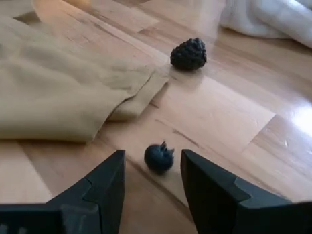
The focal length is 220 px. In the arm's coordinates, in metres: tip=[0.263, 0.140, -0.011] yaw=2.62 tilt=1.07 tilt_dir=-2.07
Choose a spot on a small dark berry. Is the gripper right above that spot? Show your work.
Small dark berry: pixel (158, 157)
Where the gripper would land: (157, 158)
Error right in the picture ≈ 0.000 m
Error up in the picture ≈ -0.001 m
Picture right, in the arm's axes = (cos(yaw), sin(yaw)) = (cos(2.62), sin(2.62)) = (-0.867, 0.498)
Picture up, in the arm's axes = (-sin(yaw), cos(yaw)) = (-0.498, -0.867)
Move = error right × picture right + error up × picture up = 0.000 × (-0.867, 0.498) + (-0.001) × (-0.498, -0.867) = (0.000, 0.001) m
New position = tip + move = (0.263, 0.140) + (0.000, 0.001) = (0.263, 0.141) m
Length of the move = √(0.000² + 0.001²) = 0.001 m
Lined up (within 0.02 m)? 0.001 < 0.02, so yes
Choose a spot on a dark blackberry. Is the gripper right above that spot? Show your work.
Dark blackberry: pixel (188, 54)
Where the gripper would land: (157, 158)
Error right in the picture ≈ 0.029 m
Error up in the picture ≈ 0.085 m
Picture right, in the arm's axes = (cos(yaw), sin(yaw)) = (cos(2.62), sin(2.62)) = (-0.867, 0.498)
Picture up, in the arm's axes = (-sin(yaw), cos(yaw)) = (-0.498, -0.867)
Move = error right × picture right + error up × picture up = 0.029 × (-0.867, 0.498) + 0.085 × (-0.498, -0.867) = (-0.067, -0.059) m
New position = tip + move = (0.263, 0.140) + (-0.067, -0.059) = (0.196, 0.081) m
Length of the move = √((-0.067)² + (-0.059)²) = 0.089 m
Lined up (within 0.02 m)? 0.089 ≥ 0.02, so no
